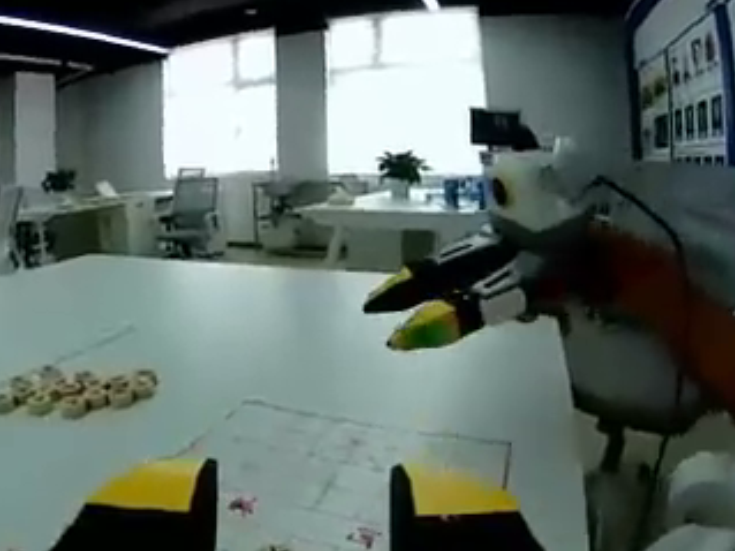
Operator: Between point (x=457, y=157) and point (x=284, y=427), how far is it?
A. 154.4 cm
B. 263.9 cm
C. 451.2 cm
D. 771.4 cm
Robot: C
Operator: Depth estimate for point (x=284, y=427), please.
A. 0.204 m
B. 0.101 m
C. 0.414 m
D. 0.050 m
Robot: C
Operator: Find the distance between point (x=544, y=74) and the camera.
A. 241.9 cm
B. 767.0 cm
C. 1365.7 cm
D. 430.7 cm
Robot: D
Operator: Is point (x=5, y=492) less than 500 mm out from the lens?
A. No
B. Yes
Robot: B
